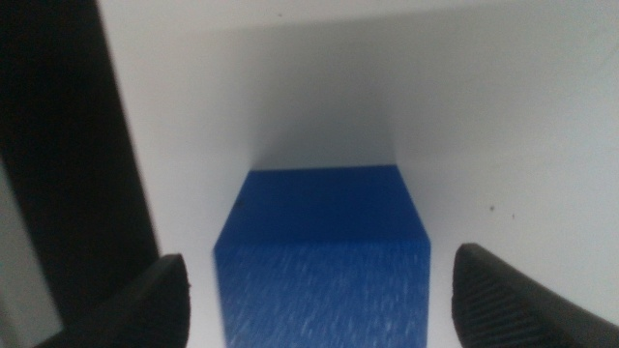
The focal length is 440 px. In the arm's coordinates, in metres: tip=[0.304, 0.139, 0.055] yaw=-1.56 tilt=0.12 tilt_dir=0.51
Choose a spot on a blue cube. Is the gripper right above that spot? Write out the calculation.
Blue cube: pixel (323, 246)
Spot straight below the gripper: (328, 281)
Gap right in the image ≈ 0.000 m
Gap up in the image ≈ 0.020 m
Image right, in the arm's axes = (cos(yaw), sin(yaw)) = (cos(-1.56), sin(-1.56)) = (0.011, -1.000)
Image up, in the arm's axes = (-sin(yaw), cos(yaw)) = (1.000, 0.011)
Move = gap right * image right + gap up * image up = 0.000 * (0.011, -1.000) + 0.020 * (1.000, 0.011) = (0.020, 0.000) m
Goal = tip + move = (0.304, 0.139) + (0.020, 0.000) = (0.324, 0.139) m
Distance to move = sqrt(0.020^2 + 0.000^2) = 0.02000 m
Lined up (within 0.02 m)? 0.02000 >= 0.02, so no
